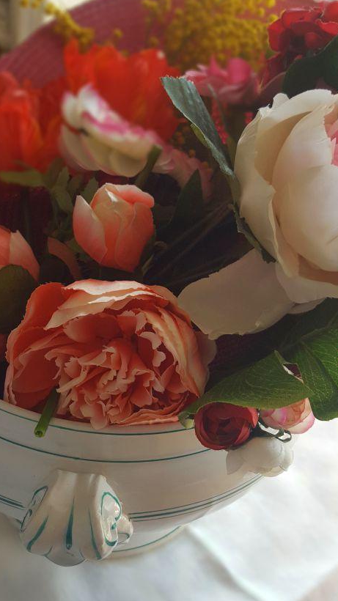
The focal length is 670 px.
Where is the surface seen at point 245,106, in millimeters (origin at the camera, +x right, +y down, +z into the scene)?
(38, -96, 339)

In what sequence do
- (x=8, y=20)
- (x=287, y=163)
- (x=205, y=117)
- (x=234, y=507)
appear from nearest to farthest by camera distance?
(x=287, y=163)
(x=205, y=117)
(x=234, y=507)
(x=8, y=20)

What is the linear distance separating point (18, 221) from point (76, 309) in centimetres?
10

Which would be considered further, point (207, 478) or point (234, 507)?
point (234, 507)

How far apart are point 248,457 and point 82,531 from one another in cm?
7

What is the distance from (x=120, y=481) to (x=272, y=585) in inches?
5.4

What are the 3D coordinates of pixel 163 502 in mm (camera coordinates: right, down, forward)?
(-2, 87, 286)

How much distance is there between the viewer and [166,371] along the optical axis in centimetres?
25

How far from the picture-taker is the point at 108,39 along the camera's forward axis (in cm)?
71

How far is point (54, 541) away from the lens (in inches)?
10.2

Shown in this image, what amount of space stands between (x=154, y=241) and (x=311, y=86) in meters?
0.09

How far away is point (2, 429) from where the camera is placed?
0.88 ft

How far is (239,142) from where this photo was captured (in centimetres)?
24

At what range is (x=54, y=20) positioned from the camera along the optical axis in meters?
0.71

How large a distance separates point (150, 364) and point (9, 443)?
0.07 m

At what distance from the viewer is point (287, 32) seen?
0.29m

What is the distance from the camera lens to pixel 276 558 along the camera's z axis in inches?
14.5

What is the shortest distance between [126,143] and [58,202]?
0.15 m

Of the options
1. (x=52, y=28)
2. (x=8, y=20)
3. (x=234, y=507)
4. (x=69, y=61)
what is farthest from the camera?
(x=8, y=20)

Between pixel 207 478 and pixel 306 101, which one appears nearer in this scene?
pixel 306 101

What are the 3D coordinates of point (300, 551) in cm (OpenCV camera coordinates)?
(7, 14, 37)

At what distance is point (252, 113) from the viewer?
33 cm

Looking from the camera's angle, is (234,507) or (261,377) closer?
(261,377)
